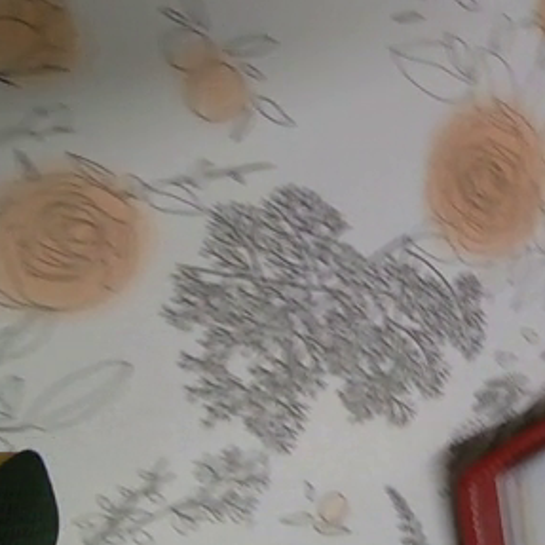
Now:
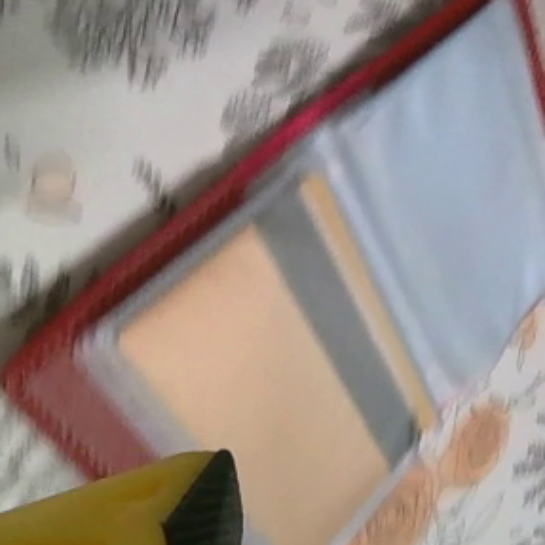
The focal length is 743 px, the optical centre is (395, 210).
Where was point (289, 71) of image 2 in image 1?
[500, 399]
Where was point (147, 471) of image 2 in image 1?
on the gripper
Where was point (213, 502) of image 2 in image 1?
on the gripper
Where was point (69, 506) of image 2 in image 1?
on the gripper
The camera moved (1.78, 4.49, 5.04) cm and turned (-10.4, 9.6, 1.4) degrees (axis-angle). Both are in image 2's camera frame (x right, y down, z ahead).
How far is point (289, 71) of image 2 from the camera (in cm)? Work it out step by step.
Same point in image 1: (500, 399)
Lens distortion: small
With the camera's turn undone = (500, 399) rotated by (10.4, -9.6, -1.4) degrees = (376, 258)
Parallax in y = 258 - 71 = 187 px
Pixels from centre = 258 - 210 = 48 px
Depth = (focal length * move down - pixels from centre * move ahead) / parallax = (743 * 4.49 - 48 * 5.04) / 187 = (3336.07 - 241.92) / 187 = 3094.15 / 187 = 16.5 cm
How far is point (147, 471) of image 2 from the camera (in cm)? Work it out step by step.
Same point in image 1: it moves with the camera, so can't triangulate
Depth: about 8.2 cm
